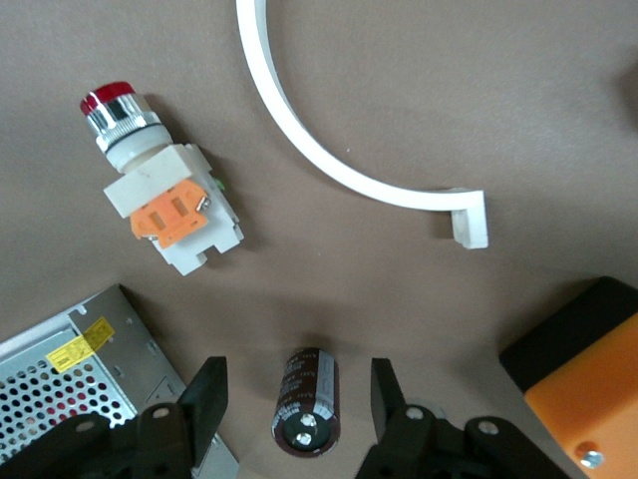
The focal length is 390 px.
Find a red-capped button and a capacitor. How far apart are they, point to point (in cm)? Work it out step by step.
Red-capped button: at (160, 191), depth: about 15.7 cm
Capacitor: at (307, 400), depth: about 16.6 cm
Gap across the image: about 10.7 cm
Depth gap = 16.6 - 15.7 = 0.9 cm
Total distance = sqrt(gap across the image^2 + depth gap^2) = sqrt(10.7^2 + 0.9^2) = 10.7 cm
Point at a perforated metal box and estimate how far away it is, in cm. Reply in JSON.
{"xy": [71, 370], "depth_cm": 16.9}
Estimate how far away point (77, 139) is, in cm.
18.2
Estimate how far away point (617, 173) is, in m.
0.179
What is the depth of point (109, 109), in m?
0.153
